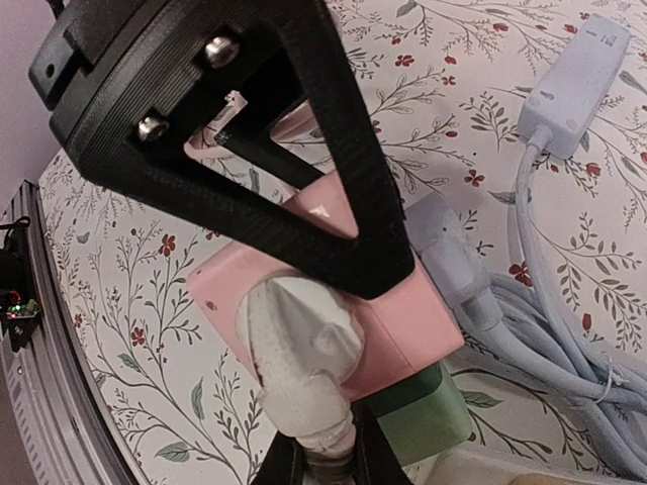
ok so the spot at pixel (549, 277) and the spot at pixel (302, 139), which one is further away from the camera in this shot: The spot at pixel (302, 139), by depth.
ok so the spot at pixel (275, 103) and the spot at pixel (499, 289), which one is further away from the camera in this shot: The spot at pixel (499, 289), by depth.
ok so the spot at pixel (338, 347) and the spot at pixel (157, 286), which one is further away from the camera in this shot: The spot at pixel (157, 286), by depth.
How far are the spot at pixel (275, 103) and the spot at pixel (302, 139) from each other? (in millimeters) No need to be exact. It comes to 124 mm.
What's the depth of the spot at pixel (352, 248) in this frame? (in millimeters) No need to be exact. Somewhere near 77 mm.
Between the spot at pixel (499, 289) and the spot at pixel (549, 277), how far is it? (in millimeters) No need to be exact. That's roughly 32 mm.
